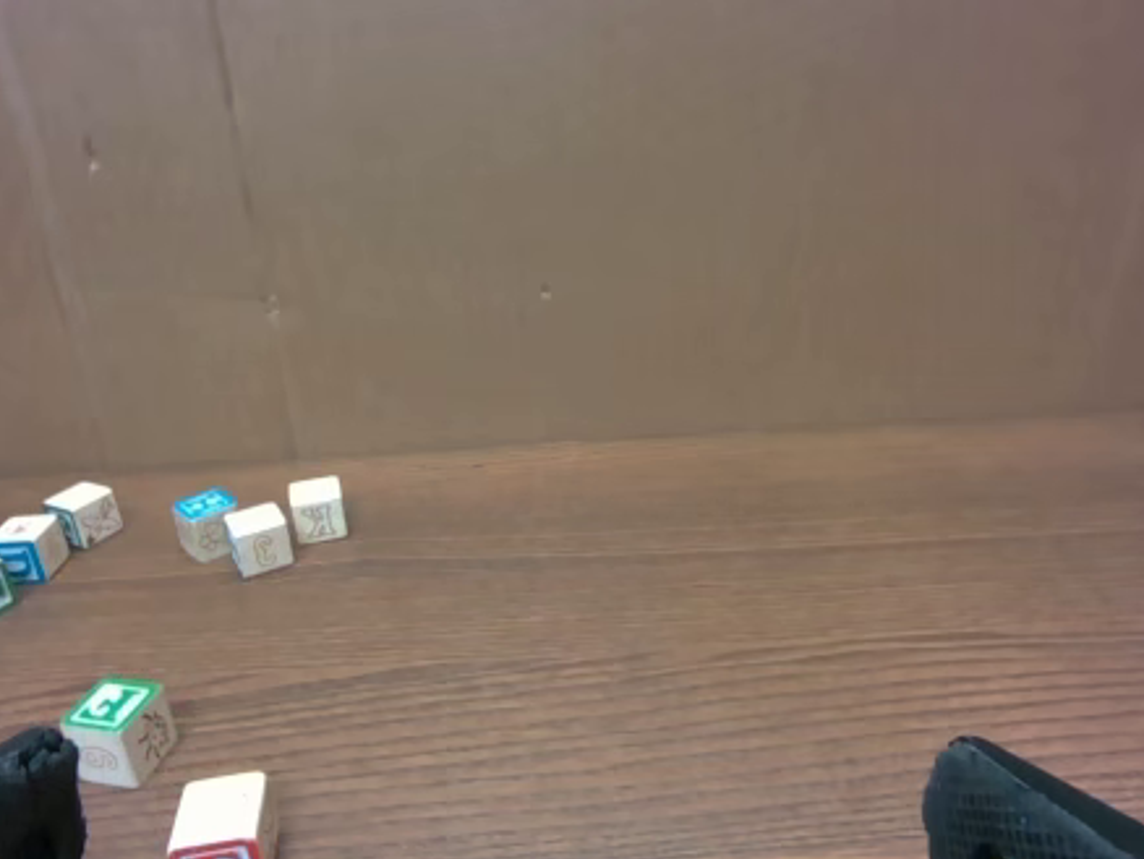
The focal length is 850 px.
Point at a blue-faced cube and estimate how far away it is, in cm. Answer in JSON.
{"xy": [197, 510], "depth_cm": 50.3}
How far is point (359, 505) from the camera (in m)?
0.564
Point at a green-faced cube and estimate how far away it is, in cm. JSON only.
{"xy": [121, 729], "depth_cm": 33.6}
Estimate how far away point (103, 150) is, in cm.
54.7
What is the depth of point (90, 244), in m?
0.574
